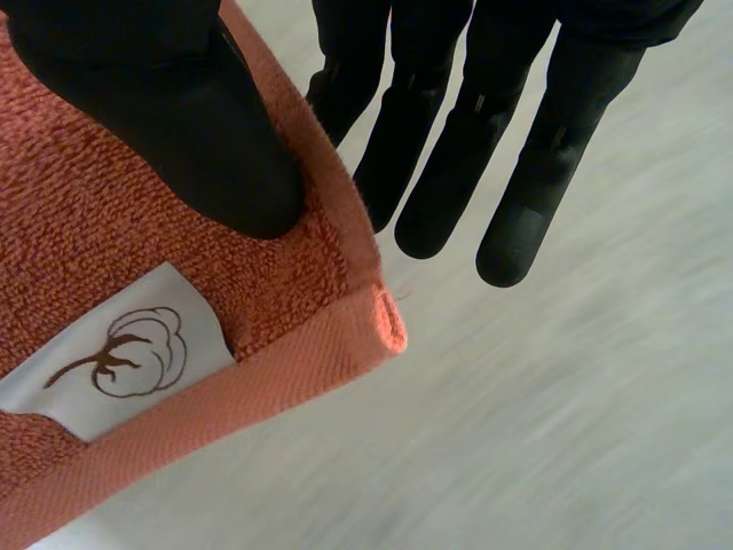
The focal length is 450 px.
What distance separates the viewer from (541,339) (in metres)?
0.528

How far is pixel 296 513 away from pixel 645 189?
55.9cm

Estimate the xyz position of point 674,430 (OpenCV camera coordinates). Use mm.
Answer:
(383, 196, 550)

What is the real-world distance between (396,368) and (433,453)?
10.8 centimetres

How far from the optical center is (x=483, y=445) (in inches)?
20.49

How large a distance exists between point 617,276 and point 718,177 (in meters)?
0.188

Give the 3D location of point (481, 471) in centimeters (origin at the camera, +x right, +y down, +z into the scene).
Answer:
(13.8, 23.2, 52.0)

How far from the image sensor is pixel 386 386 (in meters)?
0.504

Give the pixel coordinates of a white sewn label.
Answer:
(116, 356)

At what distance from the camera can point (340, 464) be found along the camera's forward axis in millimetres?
499

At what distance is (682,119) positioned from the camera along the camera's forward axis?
555 millimetres

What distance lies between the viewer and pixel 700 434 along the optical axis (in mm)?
553

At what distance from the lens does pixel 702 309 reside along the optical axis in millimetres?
557

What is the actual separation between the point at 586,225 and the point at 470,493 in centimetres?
34.4

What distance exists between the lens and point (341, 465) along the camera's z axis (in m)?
0.500
